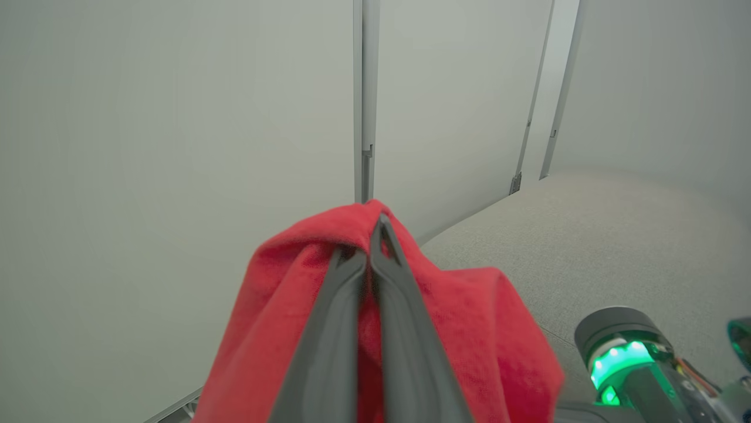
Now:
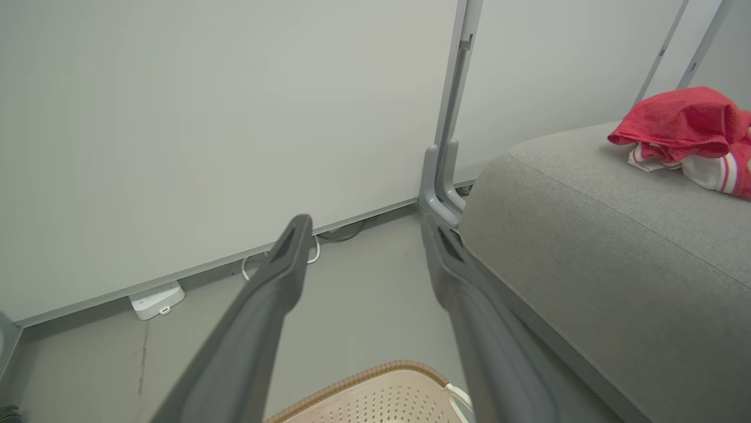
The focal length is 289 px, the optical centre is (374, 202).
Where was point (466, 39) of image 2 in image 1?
[367, 148]
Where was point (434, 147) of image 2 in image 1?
hidden
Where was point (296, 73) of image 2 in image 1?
[197, 213]
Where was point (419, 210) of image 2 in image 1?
hidden
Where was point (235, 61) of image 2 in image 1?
[123, 217]
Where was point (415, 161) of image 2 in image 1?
hidden
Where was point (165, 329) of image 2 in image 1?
out of view
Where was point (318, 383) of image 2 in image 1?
out of view
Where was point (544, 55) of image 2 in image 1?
[437, 147]
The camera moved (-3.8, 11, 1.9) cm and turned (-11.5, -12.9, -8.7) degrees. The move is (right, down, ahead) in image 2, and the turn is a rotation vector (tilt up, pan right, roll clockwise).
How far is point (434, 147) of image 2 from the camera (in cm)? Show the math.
Match in image 1: hidden, so can't triangulate
Estimated depth ≈ 76.5 cm
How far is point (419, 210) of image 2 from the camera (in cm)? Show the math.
Match in image 1: hidden, so can't triangulate
Estimated depth ≈ 92.8 cm
